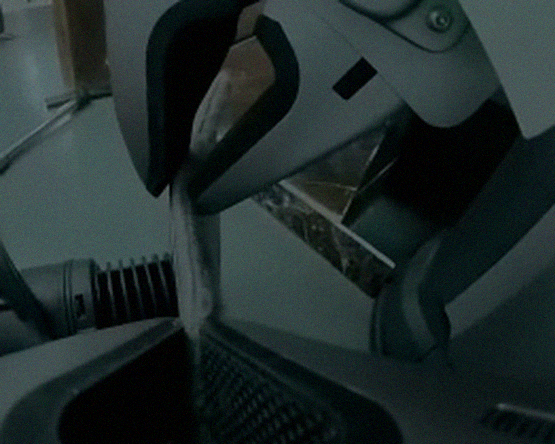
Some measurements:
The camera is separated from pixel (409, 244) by 73.0 centimetres.
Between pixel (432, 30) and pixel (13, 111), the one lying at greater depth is pixel (13, 111).
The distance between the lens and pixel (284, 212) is 74.8 centimetres.
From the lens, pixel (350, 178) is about 60.7 centimetres away.
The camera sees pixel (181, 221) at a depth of 13.1 centimetres.
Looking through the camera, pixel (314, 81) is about 10.6 centimetres away.
